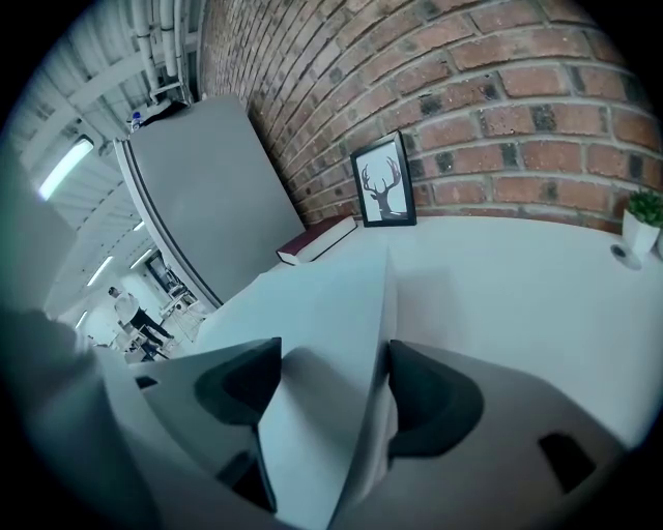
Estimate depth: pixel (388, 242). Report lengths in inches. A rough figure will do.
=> Approximately 12 inches
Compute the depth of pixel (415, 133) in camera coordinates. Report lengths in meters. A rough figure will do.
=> Approximately 0.24 meters
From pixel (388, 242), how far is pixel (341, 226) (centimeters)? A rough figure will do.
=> Approximately 16 centimeters
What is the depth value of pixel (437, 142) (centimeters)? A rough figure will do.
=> Approximately 22 centimeters
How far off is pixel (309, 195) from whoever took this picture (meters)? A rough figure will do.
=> Approximately 0.66 meters
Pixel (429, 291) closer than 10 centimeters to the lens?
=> No
